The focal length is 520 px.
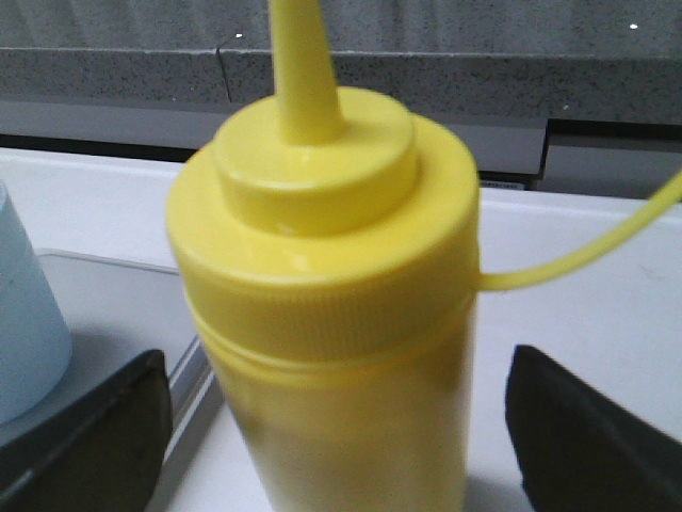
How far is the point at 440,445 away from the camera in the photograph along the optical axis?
127 mm

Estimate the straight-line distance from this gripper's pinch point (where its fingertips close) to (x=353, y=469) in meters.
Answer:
0.018

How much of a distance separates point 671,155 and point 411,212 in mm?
321

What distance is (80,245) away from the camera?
375mm

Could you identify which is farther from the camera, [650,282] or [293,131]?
[650,282]

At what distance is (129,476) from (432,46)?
12.39 inches

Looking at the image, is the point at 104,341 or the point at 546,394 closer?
the point at 546,394

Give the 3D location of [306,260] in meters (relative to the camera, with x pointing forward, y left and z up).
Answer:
(0.084, 0.005, -0.003)

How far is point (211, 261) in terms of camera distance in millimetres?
87

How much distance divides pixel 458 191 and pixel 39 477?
3.00 inches

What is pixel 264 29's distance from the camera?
0.402 metres

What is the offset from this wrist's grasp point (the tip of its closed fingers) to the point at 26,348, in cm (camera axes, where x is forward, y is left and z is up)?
(8.8, 12.4, -0.8)

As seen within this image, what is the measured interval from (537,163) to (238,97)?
22.0 centimetres

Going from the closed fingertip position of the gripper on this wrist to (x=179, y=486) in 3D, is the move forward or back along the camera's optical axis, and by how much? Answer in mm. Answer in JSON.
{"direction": "forward", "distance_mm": 111}

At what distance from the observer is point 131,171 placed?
0.449 metres

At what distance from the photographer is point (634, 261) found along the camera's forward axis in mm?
305

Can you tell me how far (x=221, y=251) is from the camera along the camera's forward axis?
0.088 m

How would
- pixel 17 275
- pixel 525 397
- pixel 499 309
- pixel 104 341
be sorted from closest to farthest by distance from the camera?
1. pixel 525 397
2. pixel 17 275
3. pixel 104 341
4. pixel 499 309

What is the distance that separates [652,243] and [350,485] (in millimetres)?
272

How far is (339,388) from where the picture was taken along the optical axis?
9.7 cm

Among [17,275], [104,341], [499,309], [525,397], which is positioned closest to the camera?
[525,397]

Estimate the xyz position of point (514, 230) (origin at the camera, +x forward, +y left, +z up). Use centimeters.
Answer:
(33.6, -11.3, 0.8)

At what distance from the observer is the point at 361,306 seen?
3.37 inches

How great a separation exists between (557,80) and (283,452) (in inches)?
11.10

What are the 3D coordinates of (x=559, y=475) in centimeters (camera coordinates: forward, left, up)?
(9.2, -3.9, -4.0)

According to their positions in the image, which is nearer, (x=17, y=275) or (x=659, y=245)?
(x=17, y=275)

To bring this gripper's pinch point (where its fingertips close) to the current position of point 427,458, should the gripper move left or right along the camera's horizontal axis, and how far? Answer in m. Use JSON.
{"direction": "right", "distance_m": 0.018}
